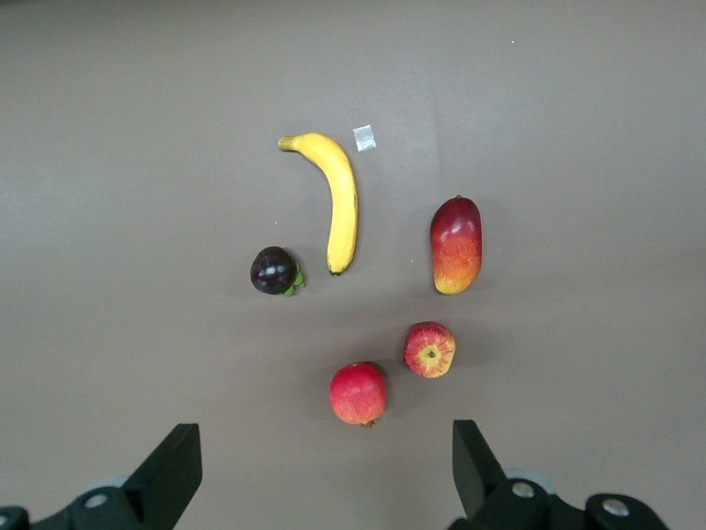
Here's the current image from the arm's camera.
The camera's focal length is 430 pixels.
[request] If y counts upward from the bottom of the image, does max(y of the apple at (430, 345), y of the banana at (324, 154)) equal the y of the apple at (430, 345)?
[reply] no
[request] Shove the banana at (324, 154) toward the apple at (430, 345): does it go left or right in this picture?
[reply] right
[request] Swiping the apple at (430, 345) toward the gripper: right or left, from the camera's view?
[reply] left
